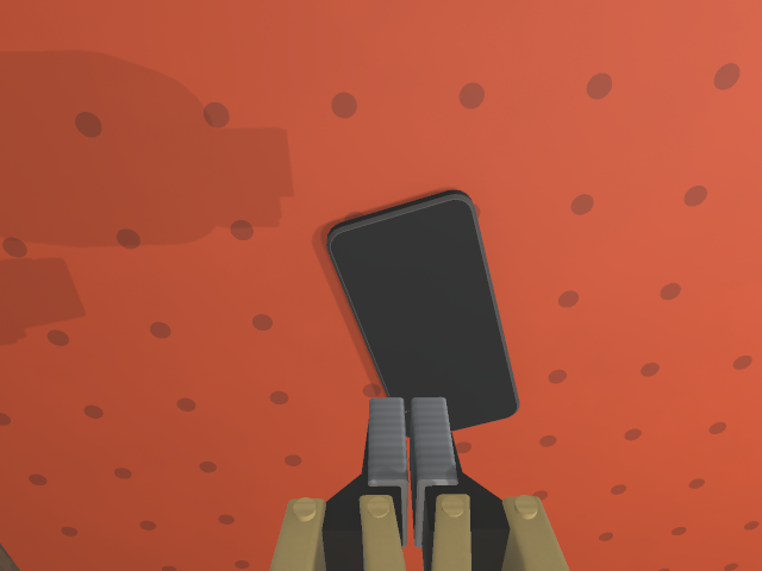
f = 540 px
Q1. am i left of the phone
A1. Yes

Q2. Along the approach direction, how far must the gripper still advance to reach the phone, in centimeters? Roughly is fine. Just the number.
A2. 11

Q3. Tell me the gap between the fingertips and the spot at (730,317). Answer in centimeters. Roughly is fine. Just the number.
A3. 23

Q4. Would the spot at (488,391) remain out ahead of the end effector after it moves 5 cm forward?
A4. Yes

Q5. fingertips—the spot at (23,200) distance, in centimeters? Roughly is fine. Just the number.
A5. 20

